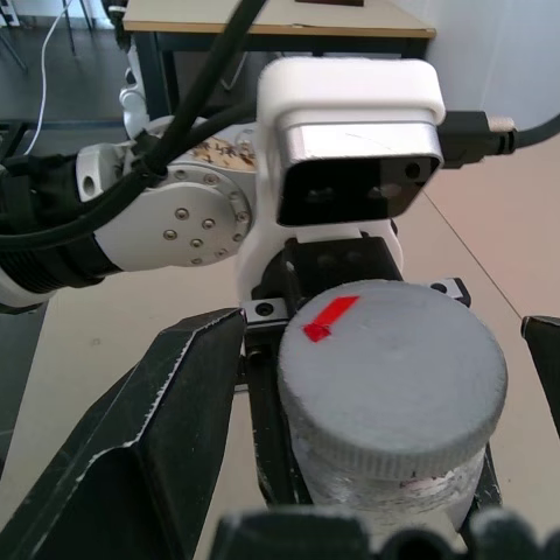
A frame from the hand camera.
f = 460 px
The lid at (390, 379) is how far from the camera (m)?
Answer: Approx. 0.088 m.
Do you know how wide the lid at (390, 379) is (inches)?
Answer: Approx. 1.7 in.
